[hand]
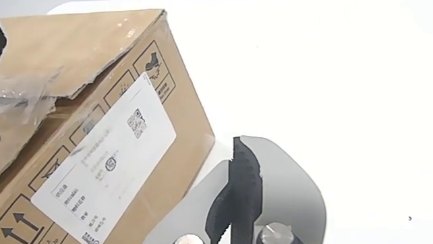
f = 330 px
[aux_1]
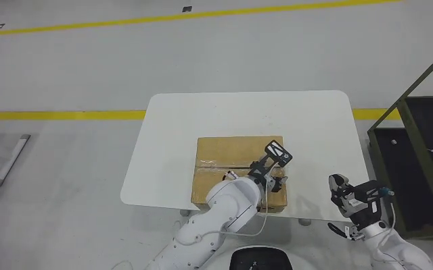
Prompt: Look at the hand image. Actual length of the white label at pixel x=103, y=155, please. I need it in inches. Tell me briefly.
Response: The span of the white label at pixel x=103, y=155 along its longest direction is 4.8 inches.

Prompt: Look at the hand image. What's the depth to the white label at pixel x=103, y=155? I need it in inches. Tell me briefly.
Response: Measured from the camera, the white label at pixel x=103, y=155 is 9.2 inches away.

